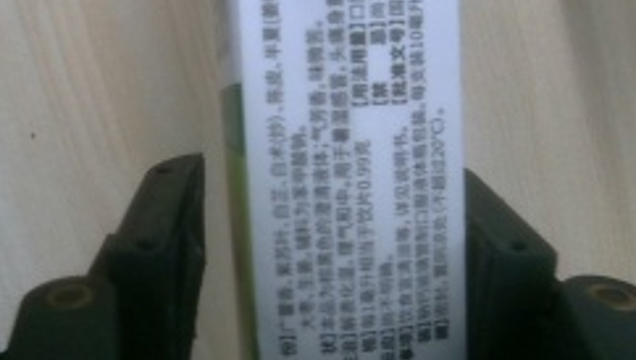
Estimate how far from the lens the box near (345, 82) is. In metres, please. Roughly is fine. ~0.07m
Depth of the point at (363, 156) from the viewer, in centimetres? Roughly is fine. ~7cm
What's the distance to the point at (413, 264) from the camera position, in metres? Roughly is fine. ~0.07m
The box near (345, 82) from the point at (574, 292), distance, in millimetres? ~37mm
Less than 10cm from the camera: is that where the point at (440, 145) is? yes
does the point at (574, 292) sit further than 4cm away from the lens yes
